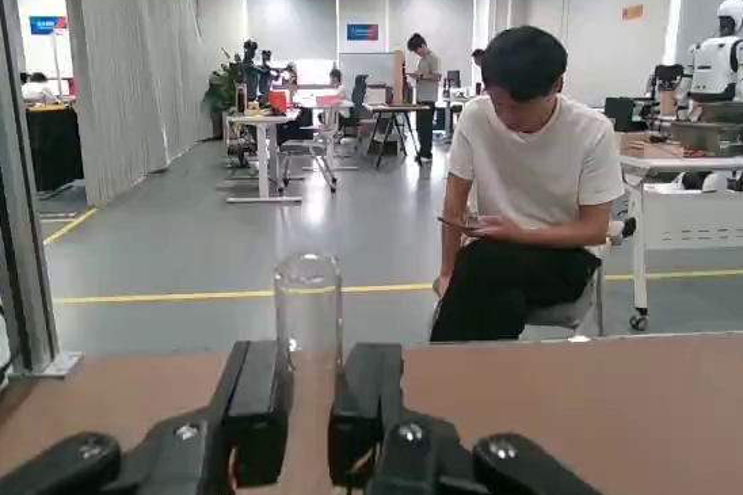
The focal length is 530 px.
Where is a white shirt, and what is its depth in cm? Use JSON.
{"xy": [530, 179], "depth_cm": 142.7}
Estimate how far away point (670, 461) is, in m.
0.471
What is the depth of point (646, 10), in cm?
531.1
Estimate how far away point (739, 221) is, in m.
2.315
